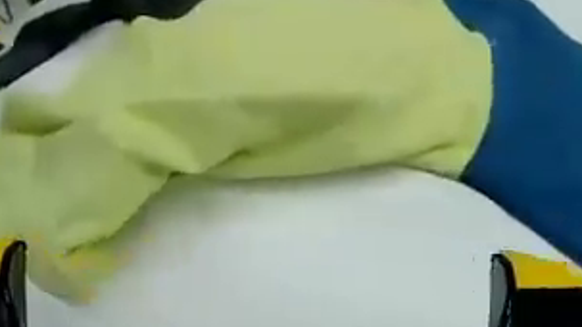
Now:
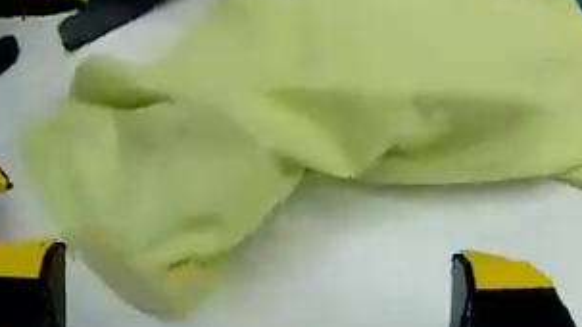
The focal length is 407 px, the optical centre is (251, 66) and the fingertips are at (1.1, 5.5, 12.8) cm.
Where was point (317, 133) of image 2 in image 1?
[198, 141]
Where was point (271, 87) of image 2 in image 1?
[159, 104]
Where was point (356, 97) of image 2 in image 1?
[231, 106]
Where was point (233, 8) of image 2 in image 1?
[132, 39]
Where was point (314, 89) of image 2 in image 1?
[195, 102]
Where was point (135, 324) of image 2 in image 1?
[52, 309]
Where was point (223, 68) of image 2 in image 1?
[120, 93]
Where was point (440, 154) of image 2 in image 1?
[298, 150]
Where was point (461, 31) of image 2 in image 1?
[325, 41]
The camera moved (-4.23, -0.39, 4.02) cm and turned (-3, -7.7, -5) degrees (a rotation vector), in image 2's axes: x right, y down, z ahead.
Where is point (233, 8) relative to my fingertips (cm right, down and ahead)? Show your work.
In image 1: (132, 39)
Lens distortion: too large to triangulate
Depth ≈ 33.3 cm
Right of the camera = (x - centre x) · depth / focal length = (233 - 251) · 33.3 / 407 = -1.5 cm
Down from the camera = (y - centre y) · depth / focal length = (8 - 66) · 33.3 / 407 = -4.7 cm
Offset = (right, down, depth) - fingertips = (-1.5, -4.7, 33.3) - (1.1, 5.5, 12.8) = (-2.6, -10.2, 20.5) cm
Between the fingers? no
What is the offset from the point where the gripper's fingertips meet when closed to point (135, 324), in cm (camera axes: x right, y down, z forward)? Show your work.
In image 1: (52, 309)
Lens distortion: too large to triangulate
Depth ≈ 15.6 cm
Right of the camera ≈ -5.4 cm
Down from the camera ≈ 12.0 cm
Offset = (right, down, depth) - fingertips = (-5.4, 12.0, 15.6) - (1.1, 5.5, 12.8) = (-6.5, 6.5, 2.8) cm
Between the fingers? no
